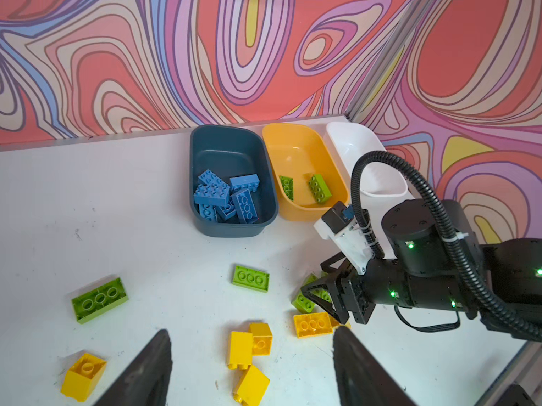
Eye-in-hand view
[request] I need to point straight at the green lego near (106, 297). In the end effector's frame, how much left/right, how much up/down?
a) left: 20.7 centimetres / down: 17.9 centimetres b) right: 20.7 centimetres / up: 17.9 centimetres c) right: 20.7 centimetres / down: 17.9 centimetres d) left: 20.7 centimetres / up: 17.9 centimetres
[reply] a
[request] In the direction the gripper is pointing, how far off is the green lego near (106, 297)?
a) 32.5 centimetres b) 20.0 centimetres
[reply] b
